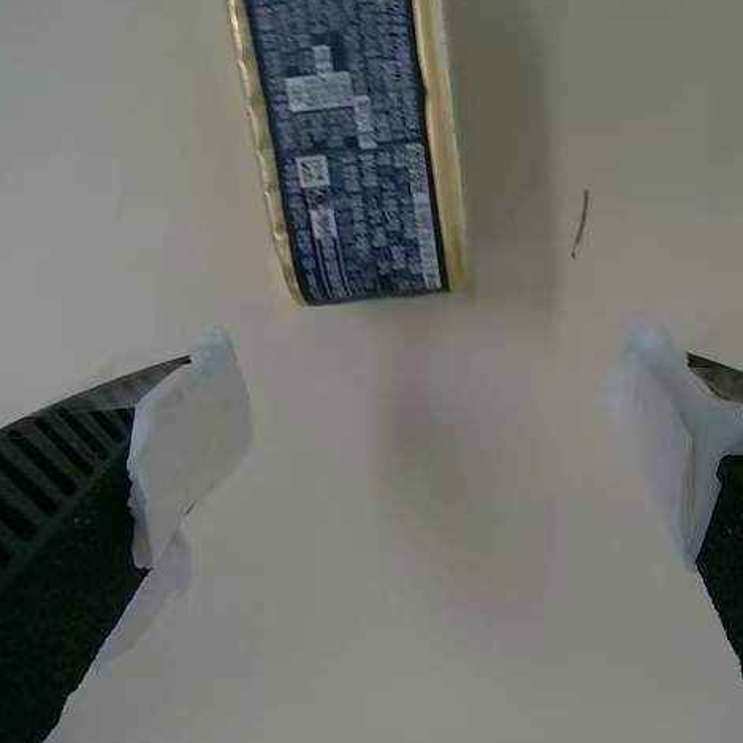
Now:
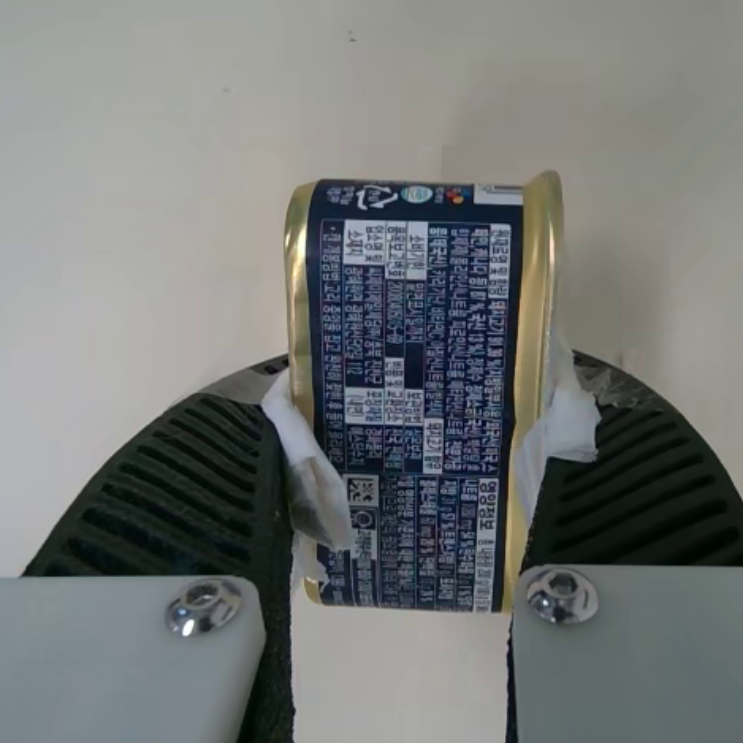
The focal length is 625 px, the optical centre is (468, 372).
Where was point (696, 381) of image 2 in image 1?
[665, 219]
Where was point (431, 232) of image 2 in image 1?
out of view
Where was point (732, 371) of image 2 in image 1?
[702, 207]
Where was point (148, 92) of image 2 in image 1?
out of view
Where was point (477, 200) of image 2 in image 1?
out of view
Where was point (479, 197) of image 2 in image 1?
out of view
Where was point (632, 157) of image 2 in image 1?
out of view
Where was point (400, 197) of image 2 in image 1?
out of view
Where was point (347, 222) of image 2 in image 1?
out of view
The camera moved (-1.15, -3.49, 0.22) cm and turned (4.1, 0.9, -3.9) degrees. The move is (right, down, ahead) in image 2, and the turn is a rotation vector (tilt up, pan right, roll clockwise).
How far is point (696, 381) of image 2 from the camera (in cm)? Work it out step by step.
Same point in image 1: (665, 219)
Lens distortion: small
With the camera's turn undone = (665, 219) rotated by (-4.1, -0.9, 3.9) degrees = (660, 279)
Parallax in y = 279 - 381 = -102 px
Pixels from centre = 279 - 372 = -93 px
Depth = (focal length * move down - pixels from centre * move ahead) / parallax = (625 * (-3.49) - (-93) * 0.22) / (-102) = (-2181.25 - (-20.46)) / (-102) = -2160.79 / (-102) = 21.2 cm
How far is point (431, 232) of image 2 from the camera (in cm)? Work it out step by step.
Same point in image 1: out of view, so can't triangulate
Depth ~ 9.8 cm
